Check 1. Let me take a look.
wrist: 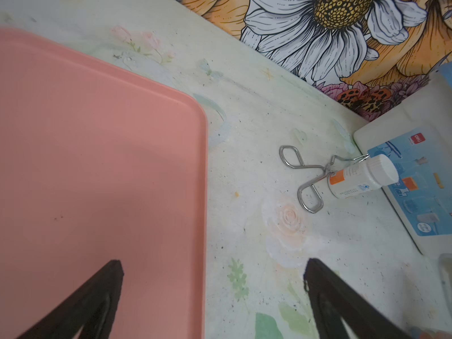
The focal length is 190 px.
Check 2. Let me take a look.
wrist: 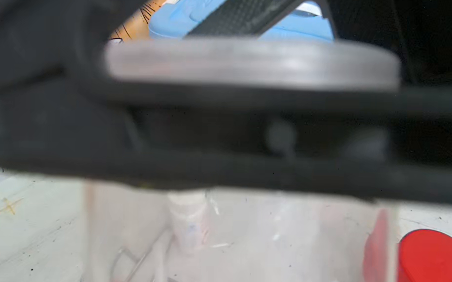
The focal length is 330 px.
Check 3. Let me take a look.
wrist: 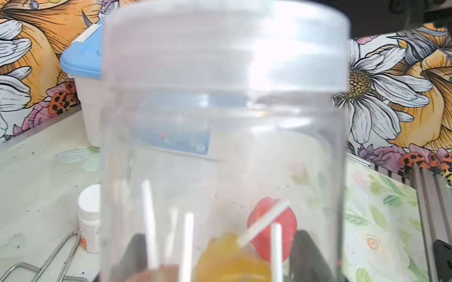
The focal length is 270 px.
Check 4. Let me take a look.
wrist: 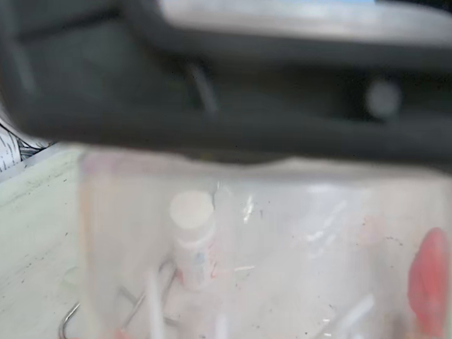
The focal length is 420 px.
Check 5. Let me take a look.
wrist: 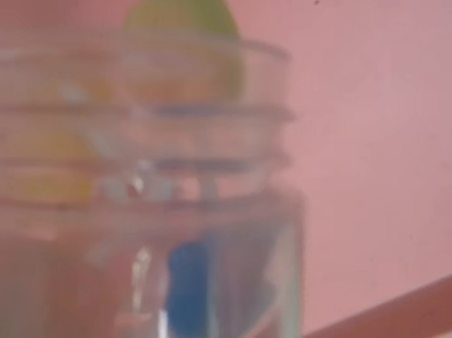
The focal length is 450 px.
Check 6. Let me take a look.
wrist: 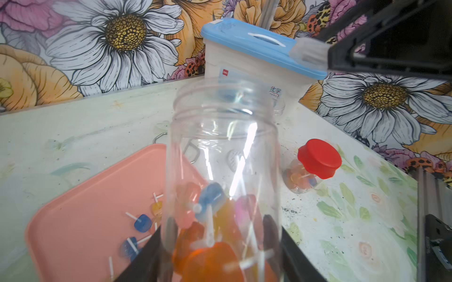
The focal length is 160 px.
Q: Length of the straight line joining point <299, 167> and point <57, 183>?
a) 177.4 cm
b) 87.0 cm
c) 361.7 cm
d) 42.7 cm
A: d
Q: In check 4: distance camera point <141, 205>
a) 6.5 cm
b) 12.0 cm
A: a
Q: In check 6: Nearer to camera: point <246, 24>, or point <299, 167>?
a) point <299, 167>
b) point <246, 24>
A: a
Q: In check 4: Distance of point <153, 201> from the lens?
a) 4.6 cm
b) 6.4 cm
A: b
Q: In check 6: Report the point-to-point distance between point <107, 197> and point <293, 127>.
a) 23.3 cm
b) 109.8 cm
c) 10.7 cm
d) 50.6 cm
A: d
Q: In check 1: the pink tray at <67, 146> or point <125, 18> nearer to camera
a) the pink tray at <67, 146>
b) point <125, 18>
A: a
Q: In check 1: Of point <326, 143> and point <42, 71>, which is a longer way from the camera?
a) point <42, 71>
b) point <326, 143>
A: b
